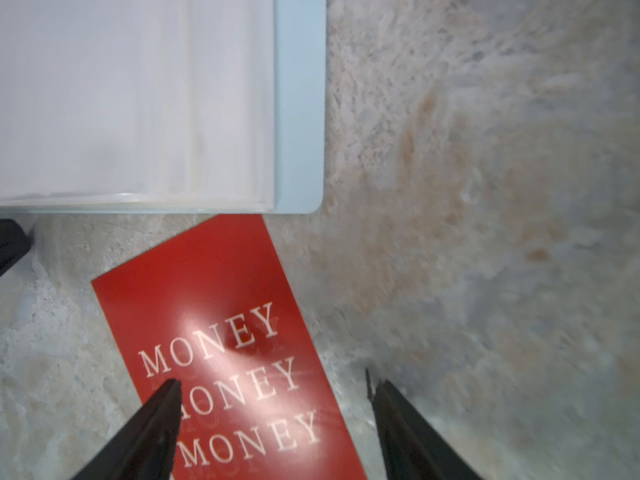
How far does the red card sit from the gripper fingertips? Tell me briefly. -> Roughly 50 millimetres.
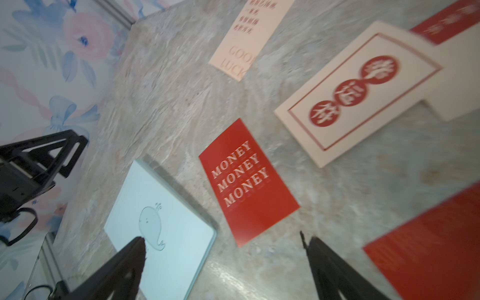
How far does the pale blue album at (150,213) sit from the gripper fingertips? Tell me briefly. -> Roughly 246 millimetres.
